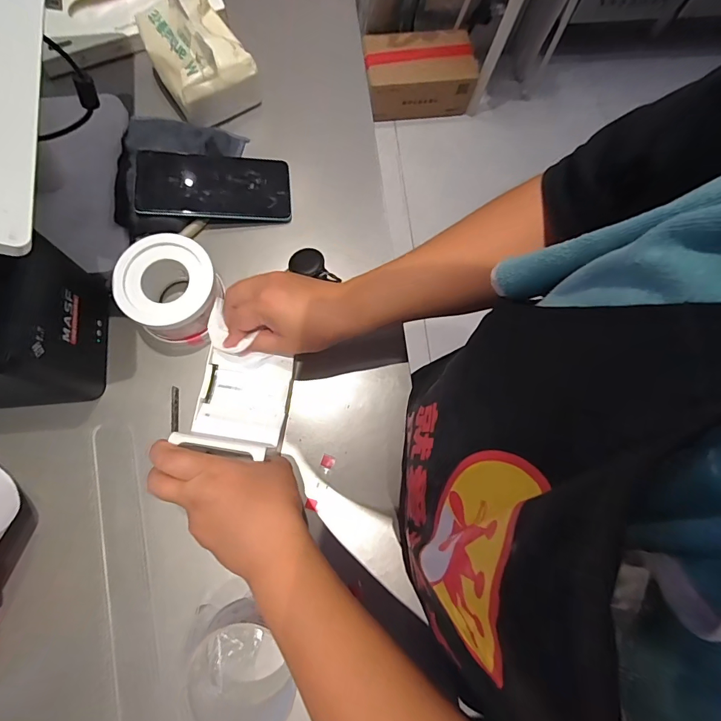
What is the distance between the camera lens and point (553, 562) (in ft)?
0.45

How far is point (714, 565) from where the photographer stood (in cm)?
12.8

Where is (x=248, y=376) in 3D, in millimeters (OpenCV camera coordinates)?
(-112, 18, 386)

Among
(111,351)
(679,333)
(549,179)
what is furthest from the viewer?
(111,351)

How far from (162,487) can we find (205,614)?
5.47 inches

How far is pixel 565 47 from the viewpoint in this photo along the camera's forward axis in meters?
1.60

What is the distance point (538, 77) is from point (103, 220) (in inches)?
70.74

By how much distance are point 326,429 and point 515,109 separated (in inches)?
66.08

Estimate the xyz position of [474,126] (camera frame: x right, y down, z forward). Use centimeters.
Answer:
(40.8, -86.5, 157.8)

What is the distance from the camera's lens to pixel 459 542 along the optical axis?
0.676 feet

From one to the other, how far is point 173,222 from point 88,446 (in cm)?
24.3

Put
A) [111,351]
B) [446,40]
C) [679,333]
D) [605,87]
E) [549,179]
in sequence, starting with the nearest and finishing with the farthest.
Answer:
[679,333] < [549,179] < [111,351] < [446,40] < [605,87]

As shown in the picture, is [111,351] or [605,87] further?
[605,87]

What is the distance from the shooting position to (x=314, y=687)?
20.8 cm

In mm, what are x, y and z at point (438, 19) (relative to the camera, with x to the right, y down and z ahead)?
(257, -1180, 1468)

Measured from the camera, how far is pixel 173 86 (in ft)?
1.41

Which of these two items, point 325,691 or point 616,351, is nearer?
point 616,351

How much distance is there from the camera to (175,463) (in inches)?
10.88

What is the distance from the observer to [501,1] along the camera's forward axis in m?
1.50

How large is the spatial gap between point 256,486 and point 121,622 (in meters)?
0.20

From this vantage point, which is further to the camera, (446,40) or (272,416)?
(446,40)

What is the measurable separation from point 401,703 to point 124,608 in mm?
269

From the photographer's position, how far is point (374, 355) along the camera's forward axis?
42.5 centimetres
